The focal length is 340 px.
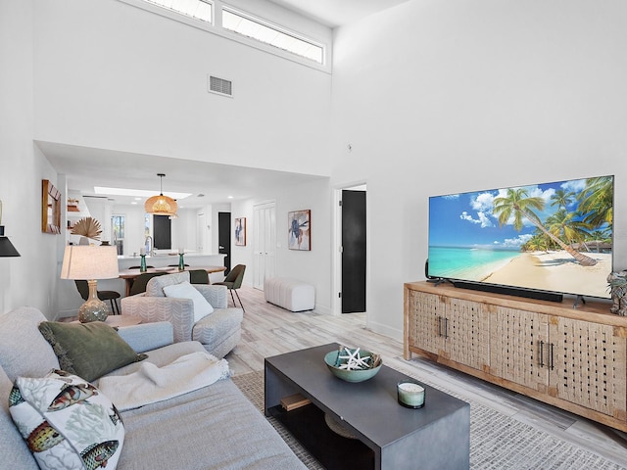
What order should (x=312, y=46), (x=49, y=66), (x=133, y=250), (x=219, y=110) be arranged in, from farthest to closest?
(x=133, y=250)
(x=312, y=46)
(x=219, y=110)
(x=49, y=66)

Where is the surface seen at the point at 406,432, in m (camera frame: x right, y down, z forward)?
(0.40, 0.86, 1.50)

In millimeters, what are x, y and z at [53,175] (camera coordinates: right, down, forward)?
(-3599, -820, 4770)

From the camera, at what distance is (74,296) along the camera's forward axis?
17.6 feet

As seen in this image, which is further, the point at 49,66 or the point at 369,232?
the point at 369,232

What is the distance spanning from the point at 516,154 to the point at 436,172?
845mm

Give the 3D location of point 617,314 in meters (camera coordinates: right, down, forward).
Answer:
(1.90, 0.50, 2.15)

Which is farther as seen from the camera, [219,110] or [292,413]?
[219,110]

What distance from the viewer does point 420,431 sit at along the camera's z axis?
1.52m

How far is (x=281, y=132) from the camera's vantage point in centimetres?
487

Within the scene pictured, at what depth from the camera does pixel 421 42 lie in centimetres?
399

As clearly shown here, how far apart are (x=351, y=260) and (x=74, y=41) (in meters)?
4.35

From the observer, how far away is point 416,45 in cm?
405

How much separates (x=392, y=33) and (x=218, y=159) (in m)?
2.72

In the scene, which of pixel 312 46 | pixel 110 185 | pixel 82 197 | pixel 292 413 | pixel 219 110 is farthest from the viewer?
pixel 82 197

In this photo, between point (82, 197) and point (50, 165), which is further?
point (82, 197)

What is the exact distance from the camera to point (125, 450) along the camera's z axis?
1.33m

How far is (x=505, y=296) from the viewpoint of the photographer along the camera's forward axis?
2770 millimetres

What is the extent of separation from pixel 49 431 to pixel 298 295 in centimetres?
466

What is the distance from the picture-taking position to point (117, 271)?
112 inches

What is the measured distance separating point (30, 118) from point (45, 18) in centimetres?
103

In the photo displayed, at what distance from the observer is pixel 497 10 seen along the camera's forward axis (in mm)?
3246

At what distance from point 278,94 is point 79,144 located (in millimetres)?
2536
